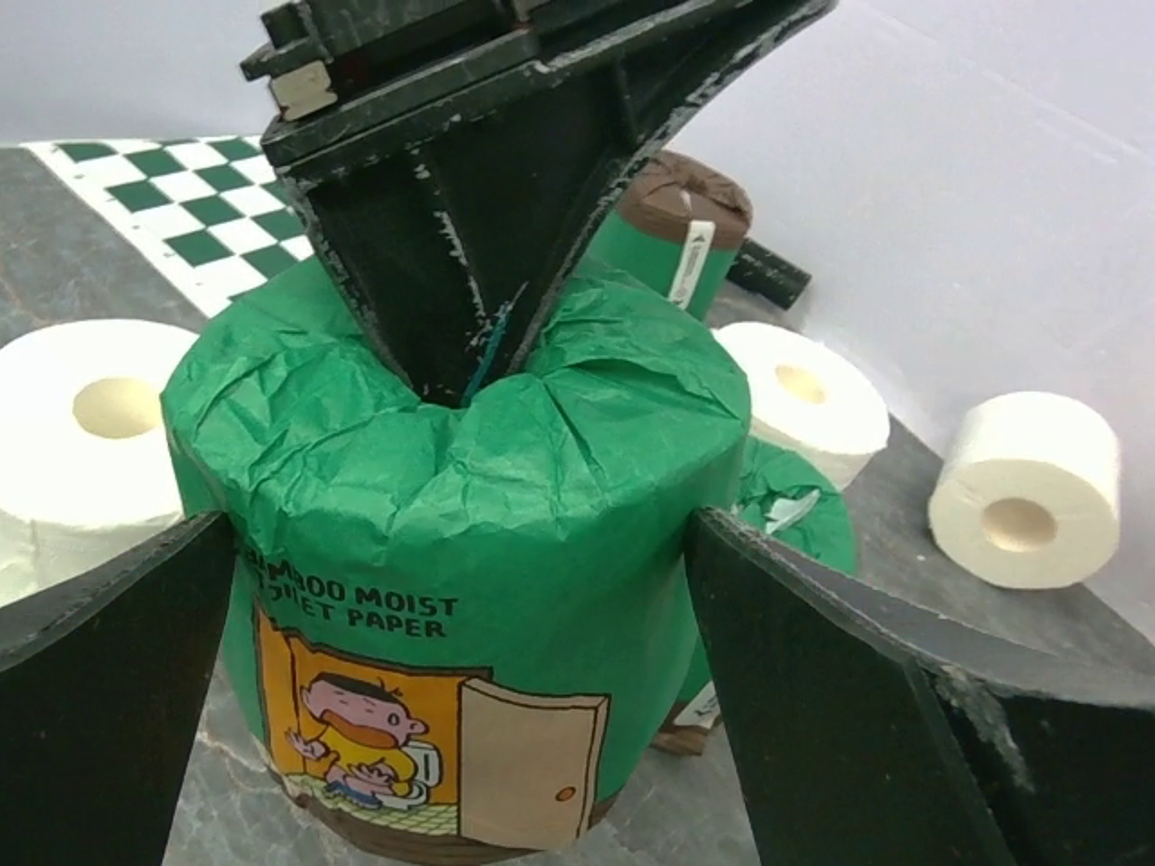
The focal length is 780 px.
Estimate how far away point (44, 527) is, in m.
0.262
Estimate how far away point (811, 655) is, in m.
0.097
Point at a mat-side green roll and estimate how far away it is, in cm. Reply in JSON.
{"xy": [461, 632], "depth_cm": 13.5}
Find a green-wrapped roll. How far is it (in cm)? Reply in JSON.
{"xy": [679, 193], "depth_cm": 57.3}
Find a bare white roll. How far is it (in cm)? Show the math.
Location: (1024, 518)
Edge pixels: (1024, 392), (1024, 587)
Apparent span = 587 - 392 = 195 px
Physical span ≈ 13.4 cm
Distance = focal length × physical span / apparent span = 780 × 13.4 / 195 = 53.6 cm
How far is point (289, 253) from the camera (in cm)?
57.5
